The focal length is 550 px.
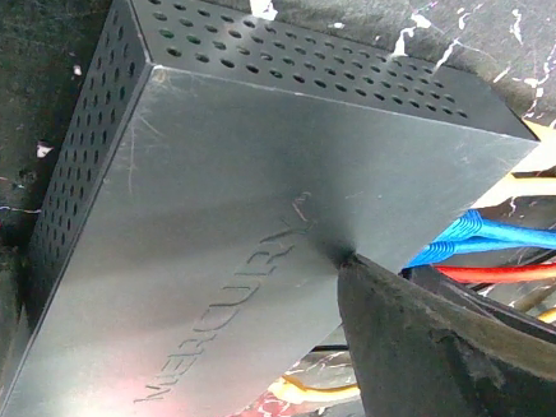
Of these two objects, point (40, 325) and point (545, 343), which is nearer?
point (545, 343)

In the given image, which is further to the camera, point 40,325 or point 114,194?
point 40,325

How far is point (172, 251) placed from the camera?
122 mm

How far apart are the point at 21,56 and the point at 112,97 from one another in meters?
0.022

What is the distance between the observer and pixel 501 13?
0.445ft

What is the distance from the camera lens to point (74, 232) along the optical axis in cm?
10.6

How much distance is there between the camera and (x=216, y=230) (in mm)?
121

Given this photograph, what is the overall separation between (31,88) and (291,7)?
5.5cm

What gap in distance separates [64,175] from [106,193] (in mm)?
21

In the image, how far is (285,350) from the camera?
188mm

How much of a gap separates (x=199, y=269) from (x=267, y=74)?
0.179ft

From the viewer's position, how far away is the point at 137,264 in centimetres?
12.0

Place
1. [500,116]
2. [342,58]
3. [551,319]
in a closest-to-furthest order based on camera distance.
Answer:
[342,58] → [500,116] → [551,319]

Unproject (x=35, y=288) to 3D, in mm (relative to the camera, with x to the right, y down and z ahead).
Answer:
(-60, 20, 130)

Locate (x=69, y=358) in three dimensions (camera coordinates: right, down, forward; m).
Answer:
(-0.057, 0.041, 0.144)

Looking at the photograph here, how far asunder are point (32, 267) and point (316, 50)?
0.087 m

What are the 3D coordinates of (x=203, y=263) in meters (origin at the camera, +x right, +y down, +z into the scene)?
(-0.018, 0.013, 0.129)

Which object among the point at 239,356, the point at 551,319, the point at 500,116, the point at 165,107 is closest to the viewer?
the point at 165,107

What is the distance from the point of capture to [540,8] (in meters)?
0.139

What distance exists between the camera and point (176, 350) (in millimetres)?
161

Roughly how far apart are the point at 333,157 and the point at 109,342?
0.078m

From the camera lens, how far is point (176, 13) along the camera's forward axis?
94 mm
